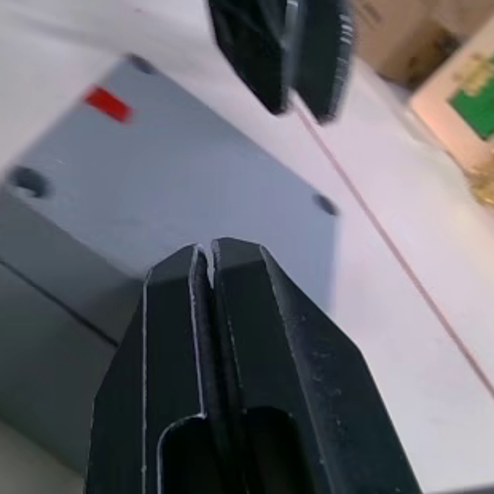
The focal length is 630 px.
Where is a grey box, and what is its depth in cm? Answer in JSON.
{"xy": [142, 176], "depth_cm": 12.2}
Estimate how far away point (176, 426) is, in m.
0.07
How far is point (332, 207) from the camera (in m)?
0.15
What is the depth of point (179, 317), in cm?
8.4
